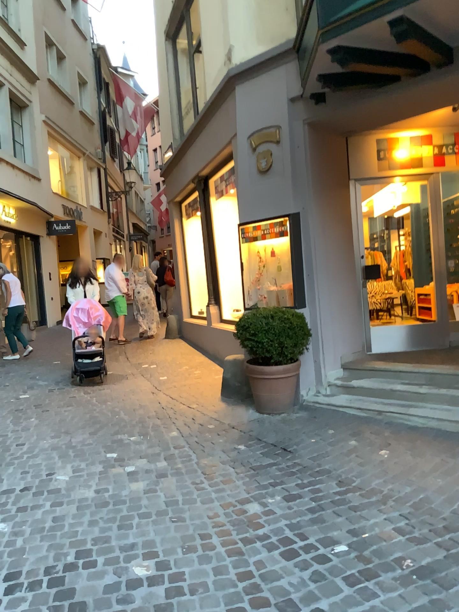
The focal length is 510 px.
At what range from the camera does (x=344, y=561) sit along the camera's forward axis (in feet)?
7.80

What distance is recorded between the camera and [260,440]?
413 cm

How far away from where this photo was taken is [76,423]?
4723 millimetres

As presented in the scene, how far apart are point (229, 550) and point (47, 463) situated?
181 centimetres

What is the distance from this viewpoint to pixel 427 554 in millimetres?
2404

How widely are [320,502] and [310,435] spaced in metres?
1.20

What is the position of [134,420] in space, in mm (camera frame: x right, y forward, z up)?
(-887, 4770, -1139)

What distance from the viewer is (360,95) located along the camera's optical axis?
4.52 metres

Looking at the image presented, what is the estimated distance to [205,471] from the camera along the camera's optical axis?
11.6ft

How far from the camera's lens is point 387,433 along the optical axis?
4133mm

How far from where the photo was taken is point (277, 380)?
473 cm

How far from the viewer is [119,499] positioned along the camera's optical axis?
312 centimetres

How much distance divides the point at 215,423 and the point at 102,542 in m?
2.08

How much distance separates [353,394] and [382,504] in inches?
80.2

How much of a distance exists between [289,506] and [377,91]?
11.5 ft

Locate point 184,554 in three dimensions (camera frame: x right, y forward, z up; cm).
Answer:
(-22, 249, -125)

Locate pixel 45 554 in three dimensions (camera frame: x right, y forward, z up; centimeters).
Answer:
(-91, 254, -127)
